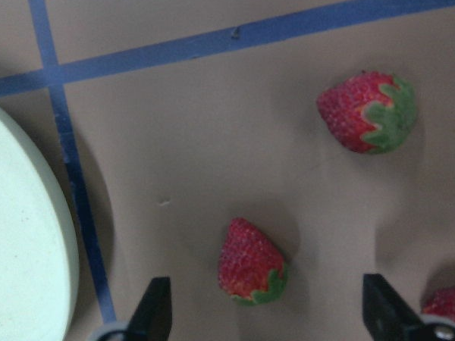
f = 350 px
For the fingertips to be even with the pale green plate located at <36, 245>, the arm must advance 4cm.
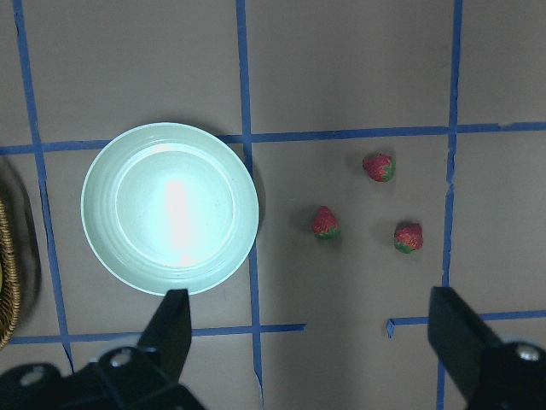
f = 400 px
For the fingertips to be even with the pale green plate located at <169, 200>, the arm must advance 30cm.
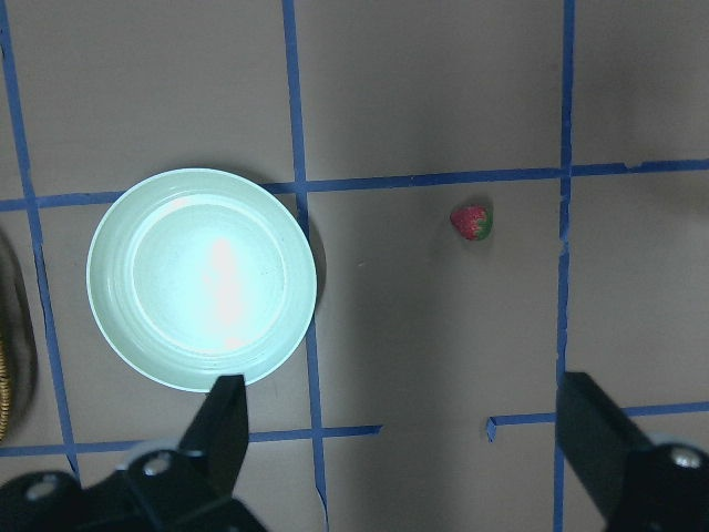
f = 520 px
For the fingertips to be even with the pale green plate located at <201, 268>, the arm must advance 30cm.
